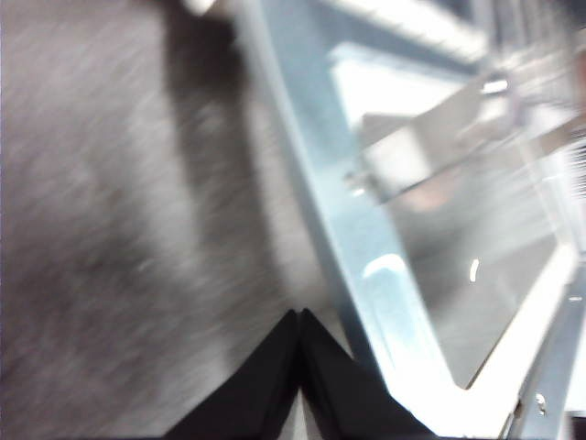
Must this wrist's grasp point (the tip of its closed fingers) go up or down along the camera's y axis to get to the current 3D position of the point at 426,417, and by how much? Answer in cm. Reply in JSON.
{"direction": "down", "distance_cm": 4.3}

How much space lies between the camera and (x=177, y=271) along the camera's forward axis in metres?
0.13

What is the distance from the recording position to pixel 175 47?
0.457 feet

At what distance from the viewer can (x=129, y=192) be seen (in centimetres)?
12.1

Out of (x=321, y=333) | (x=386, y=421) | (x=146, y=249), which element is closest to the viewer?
(x=386, y=421)

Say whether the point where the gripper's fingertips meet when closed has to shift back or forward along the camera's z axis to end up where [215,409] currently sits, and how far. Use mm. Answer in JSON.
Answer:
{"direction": "back", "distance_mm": 49}

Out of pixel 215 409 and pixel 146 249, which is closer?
pixel 215 409

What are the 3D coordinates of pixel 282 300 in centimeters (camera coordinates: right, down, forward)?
(-0.7, 3.1, 16.2)

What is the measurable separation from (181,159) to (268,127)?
0.152 ft

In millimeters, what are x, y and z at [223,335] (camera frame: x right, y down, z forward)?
(-25, 39, 139)

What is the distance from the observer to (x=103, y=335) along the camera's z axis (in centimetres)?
11.0

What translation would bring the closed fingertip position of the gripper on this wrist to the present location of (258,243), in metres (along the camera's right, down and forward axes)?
(-0.016, -0.021, 0.033)

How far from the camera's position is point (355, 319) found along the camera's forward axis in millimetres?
146

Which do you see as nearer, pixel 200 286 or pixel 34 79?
pixel 34 79

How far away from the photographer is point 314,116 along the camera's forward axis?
6.02 inches

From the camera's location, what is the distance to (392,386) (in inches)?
5.70

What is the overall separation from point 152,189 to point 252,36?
0.201ft

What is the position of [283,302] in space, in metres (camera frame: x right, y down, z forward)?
(-0.006, 0.032, 0.162)

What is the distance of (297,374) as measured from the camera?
10.6cm

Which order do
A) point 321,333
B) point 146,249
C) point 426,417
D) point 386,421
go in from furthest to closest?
point 426,417 > point 146,249 > point 321,333 > point 386,421

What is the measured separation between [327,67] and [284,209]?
0.06m

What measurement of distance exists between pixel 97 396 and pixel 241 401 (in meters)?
0.05

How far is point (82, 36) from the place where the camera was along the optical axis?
11.6cm

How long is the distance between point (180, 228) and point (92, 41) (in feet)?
0.19

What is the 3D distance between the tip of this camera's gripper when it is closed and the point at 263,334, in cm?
3.4

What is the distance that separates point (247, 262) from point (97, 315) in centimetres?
5.4
